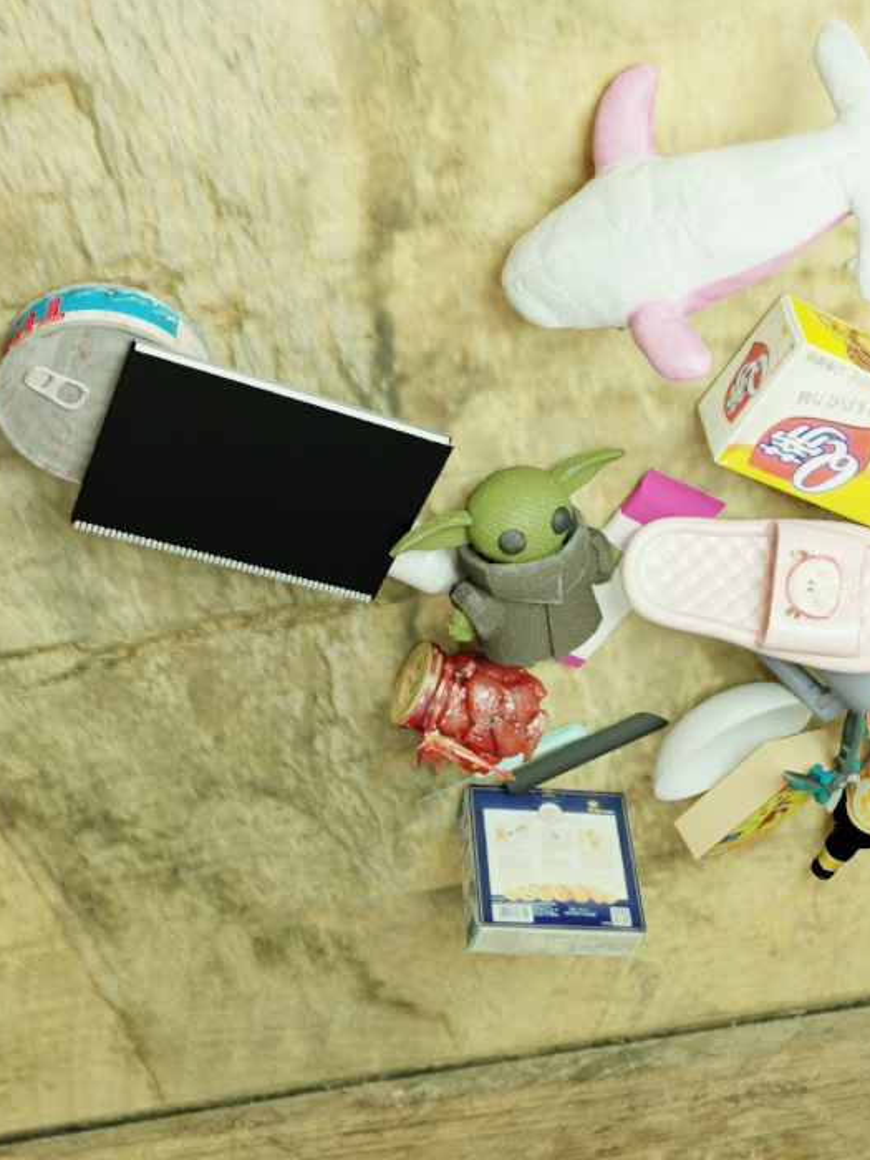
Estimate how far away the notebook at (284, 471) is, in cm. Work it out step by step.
Opposite edges: (97, 432), (412, 527)
Real size across the view ≈ 21.2 cm
Size in pixels = √((412 - 97)² + (527 - 432)²) = 329 px
Focal length ≈ 1520 px
Distance = focal length · real size / size in pixels = 1520 · 21.2 / 329 = 97.9 cm
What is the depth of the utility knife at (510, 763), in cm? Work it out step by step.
Opposite edges: (419, 803), (585, 725)
Real size across the view ≈ 15.5 cm
Size in pixels = √((585 - 419)² + (803 - 725)²) = 183 px
Distance = focal length · real size / size in pixels = 1520 · 15.5 / 183 = 128.7 cm
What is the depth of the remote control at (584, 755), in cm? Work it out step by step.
Opposite edges: (505, 789), (660, 716)
Real size across the view ≈ 14.3 cm
Size in pixels = √((660 - 505)² + (789 - 716)²) = 171 px
Distance = focal length · real size / size in pixels = 1520 · 14.3 / 171 = 127.1 cm
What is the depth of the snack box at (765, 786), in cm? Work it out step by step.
Opposite edges: (688, 848), (837, 730)
Real size across the view ≈ 16.2 cm
Size in pixels = √((837 - 688)² + (848 - 730)²) = 190 px
Distance = focal length · real size / size in pixels = 1520 · 16.2 / 190 = 129.6 cm
